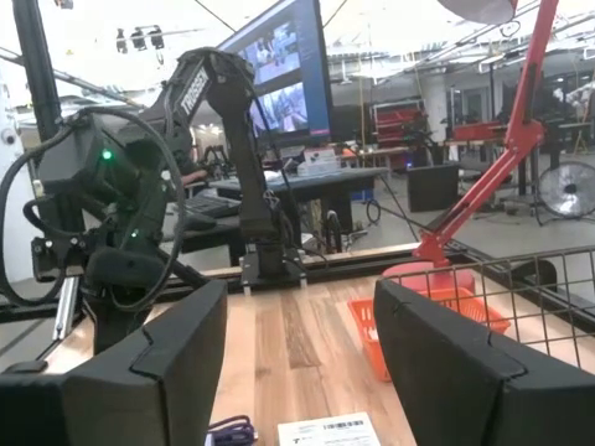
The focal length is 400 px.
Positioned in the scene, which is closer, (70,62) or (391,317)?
(391,317)

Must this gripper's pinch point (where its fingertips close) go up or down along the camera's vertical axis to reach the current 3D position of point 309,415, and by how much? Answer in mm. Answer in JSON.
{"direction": "down", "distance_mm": 171}

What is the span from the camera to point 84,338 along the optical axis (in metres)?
0.619

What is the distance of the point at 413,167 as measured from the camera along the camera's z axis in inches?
179.18

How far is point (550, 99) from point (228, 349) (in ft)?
15.655

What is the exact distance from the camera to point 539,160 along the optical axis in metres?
4.380

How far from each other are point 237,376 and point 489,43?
191.56 inches

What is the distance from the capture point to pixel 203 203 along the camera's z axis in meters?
1.327

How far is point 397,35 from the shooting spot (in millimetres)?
4259

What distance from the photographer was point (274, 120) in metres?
1.320

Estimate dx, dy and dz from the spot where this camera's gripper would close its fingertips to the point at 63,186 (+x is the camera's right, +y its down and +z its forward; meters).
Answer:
(-0.202, -0.051, 0.220)

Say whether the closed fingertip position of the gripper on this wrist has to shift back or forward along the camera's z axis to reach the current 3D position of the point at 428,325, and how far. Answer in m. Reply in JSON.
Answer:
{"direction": "back", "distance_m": 0.029}

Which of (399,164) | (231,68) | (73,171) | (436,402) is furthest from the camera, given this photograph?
(399,164)

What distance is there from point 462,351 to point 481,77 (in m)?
5.033

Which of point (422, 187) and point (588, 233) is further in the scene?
point (422, 187)

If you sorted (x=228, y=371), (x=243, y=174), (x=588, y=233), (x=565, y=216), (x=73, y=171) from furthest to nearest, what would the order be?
(x=565, y=216), (x=588, y=233), (x=243, y=174), (x=228, y=371), (x=73, y=171)

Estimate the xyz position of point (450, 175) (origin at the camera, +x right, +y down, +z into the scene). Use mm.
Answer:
(1682, -528, 4615)

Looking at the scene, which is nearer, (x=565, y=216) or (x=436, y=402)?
(x=436, y=402)

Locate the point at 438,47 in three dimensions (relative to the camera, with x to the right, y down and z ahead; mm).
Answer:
(1459, -1834, 4342)

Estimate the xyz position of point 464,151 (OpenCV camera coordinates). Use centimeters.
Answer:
(181.7, -78.2, 458.3)

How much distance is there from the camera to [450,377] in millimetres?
73

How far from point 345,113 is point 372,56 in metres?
0.636

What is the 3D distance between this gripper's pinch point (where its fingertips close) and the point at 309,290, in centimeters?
63.3

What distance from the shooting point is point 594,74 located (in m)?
4.203

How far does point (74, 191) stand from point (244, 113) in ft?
1.188

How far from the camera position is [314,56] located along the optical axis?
1142 mm

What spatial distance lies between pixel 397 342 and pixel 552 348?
47.6cm
